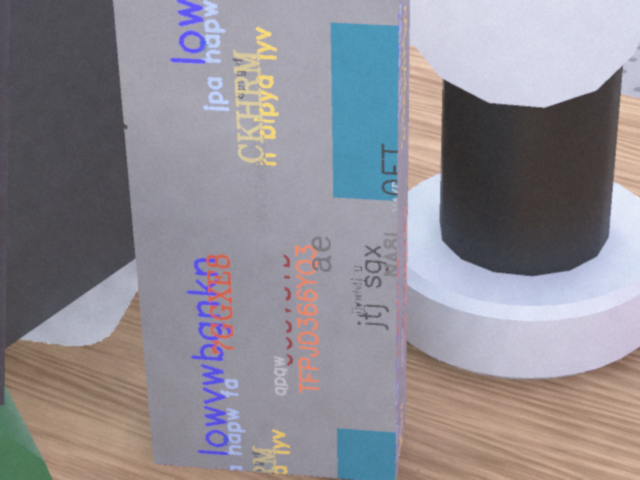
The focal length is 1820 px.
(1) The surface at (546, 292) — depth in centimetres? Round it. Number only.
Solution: 70
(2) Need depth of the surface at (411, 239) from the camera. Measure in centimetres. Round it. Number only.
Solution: 73
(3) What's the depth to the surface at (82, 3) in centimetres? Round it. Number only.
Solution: 70
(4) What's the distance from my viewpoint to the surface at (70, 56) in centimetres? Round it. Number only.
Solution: 71
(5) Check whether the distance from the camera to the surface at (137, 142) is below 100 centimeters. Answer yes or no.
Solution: yes
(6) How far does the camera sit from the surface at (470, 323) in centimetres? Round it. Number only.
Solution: 70
